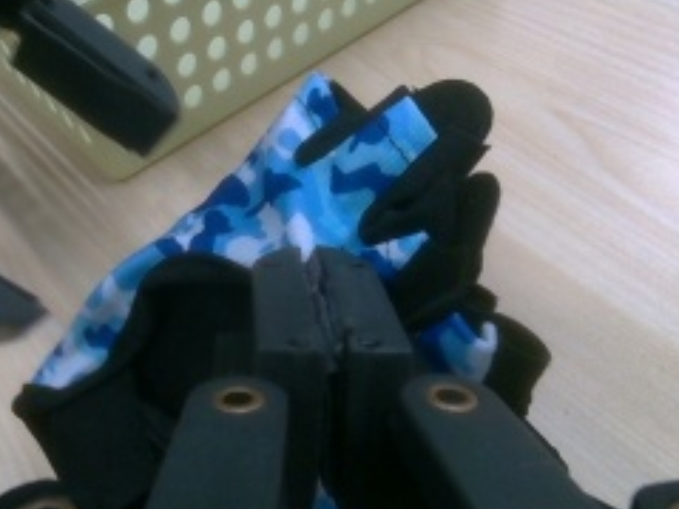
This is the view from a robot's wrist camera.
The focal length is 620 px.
In this picture, how far from the camera is the spot at pixel x=652, y=390?
Options: 11 centimetres | 20 centimetres
=> 20 centimetres
How far is the spot at pixel x=535, y=137 from where the picture was taken?
Options: 8 centimetres | 4 centimetres | 14 centimetres | 27 centimetres
=> 27 centimetres
What distance is the spot at pixel x=234, y=86 from the camera at?
Options: 17 centimetres | 26 centimetres | 41 centimetres
=> 26 centimetres
which is deeper the spot at pixel x=29, y=203 or the spot at pixel x=404, y=152
Options: the spot at pixel x=404, y=152 | the spot at pixel x=29, y=203
=> the spot at pixel x=29, y=203
